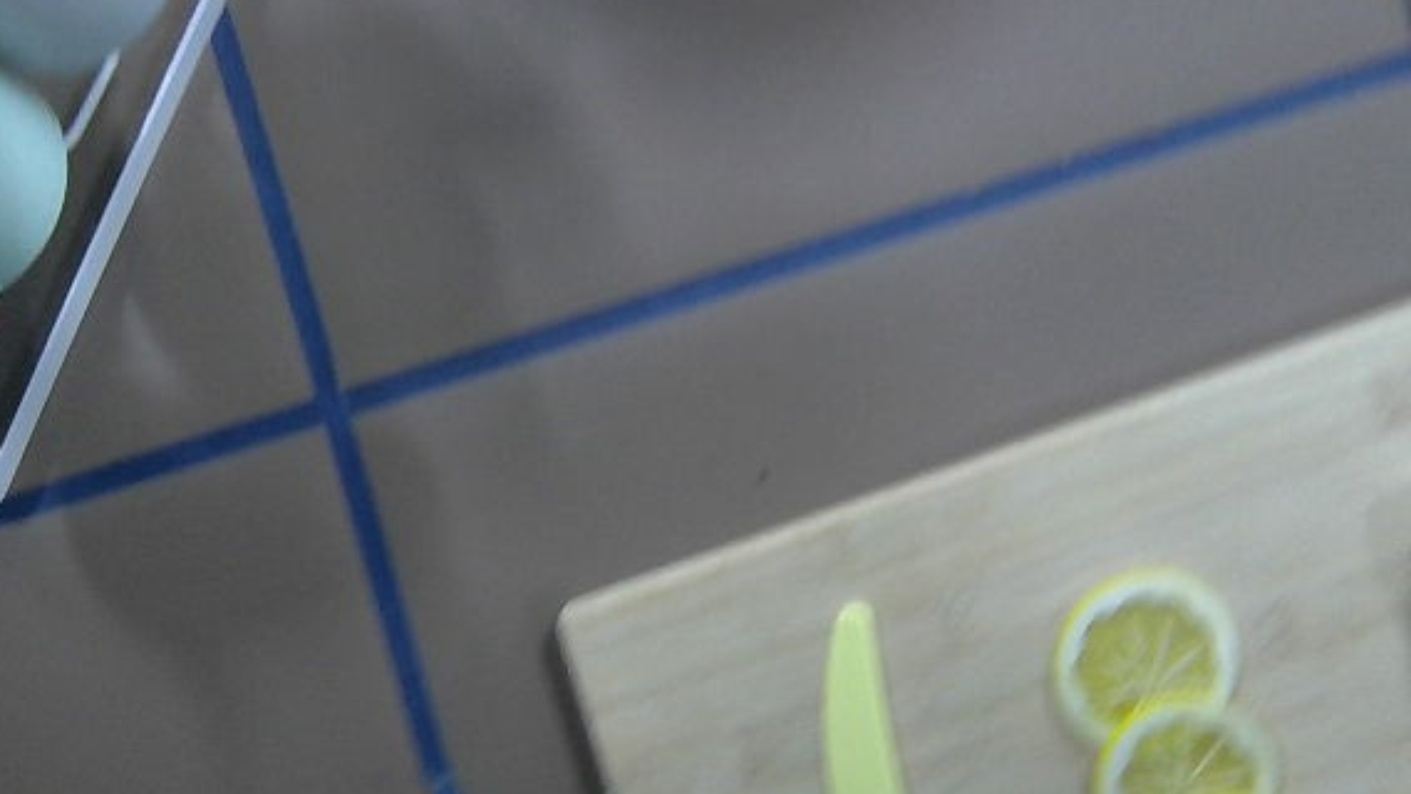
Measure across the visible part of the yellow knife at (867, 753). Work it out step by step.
True size: about 2.2 cm
Edge pixels: (828, 762), (893, 748)
Size in pixels = sqrt((893 - 828)^2 + (762 - 748)^2) = 66 px
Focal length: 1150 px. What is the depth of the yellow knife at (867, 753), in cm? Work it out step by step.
Distance = focal length * true size / size in pixels = 1150 * 2.2 / 66 = 38.3 cm
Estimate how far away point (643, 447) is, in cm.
39.5
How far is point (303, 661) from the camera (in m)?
0.393
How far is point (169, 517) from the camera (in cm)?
39.6
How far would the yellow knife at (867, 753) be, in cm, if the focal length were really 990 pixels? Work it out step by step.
Distance = focal length * true size / size in pixels = 990 * 2.2 / 66 = 33.0 cm
